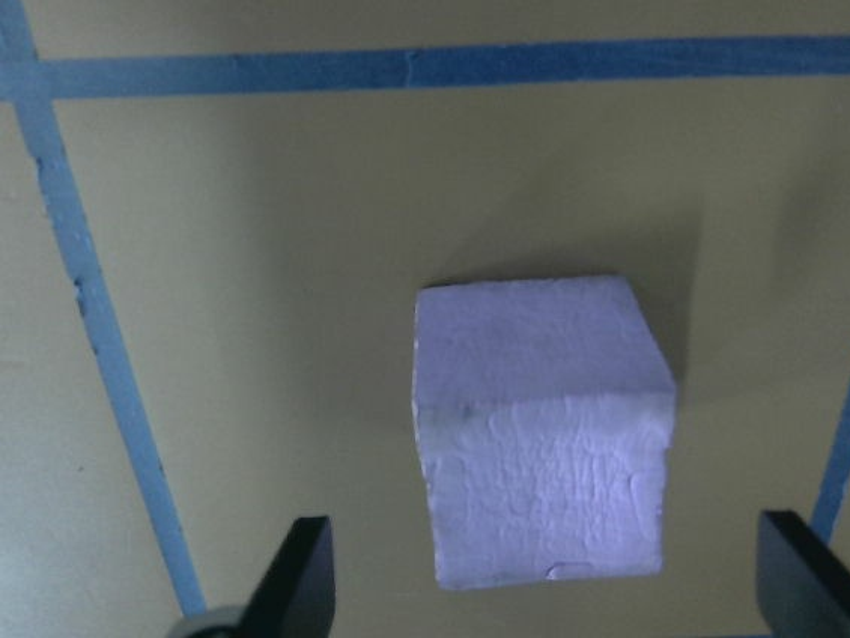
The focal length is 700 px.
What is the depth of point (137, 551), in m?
0.25
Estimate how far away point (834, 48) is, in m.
0.18
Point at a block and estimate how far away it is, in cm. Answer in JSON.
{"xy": [546, 388], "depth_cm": 15.7}
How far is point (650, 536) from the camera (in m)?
0.17
